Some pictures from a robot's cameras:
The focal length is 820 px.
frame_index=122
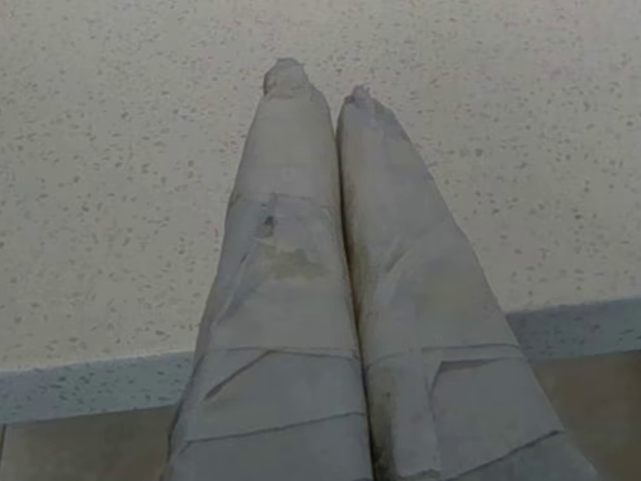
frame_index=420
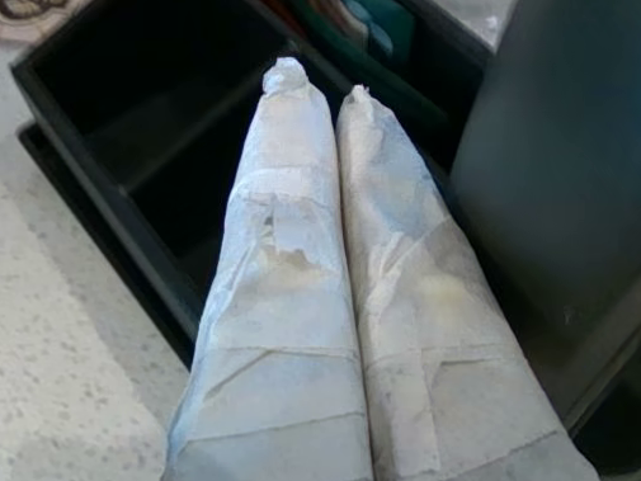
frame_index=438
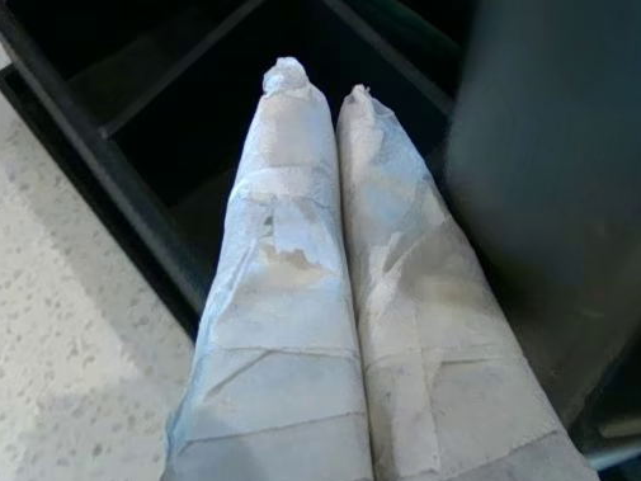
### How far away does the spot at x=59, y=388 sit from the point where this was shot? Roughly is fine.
11 inches

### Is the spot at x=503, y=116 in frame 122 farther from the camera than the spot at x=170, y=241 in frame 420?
Yes

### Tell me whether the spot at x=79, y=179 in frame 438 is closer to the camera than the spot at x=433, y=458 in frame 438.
No

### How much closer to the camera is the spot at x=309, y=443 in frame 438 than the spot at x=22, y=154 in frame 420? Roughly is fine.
11 inches

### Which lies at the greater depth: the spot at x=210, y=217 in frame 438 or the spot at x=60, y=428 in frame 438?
The spot at x=210, y=217 in frame 438

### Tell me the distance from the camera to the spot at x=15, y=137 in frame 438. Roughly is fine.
13 inches

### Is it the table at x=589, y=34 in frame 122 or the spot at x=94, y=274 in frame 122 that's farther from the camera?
The table at x=589, y=34 in frame 122

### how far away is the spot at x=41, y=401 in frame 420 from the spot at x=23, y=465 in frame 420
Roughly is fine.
1 inch

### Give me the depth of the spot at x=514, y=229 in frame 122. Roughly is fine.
14 inches

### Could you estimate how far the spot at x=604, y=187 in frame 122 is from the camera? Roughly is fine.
14 inches

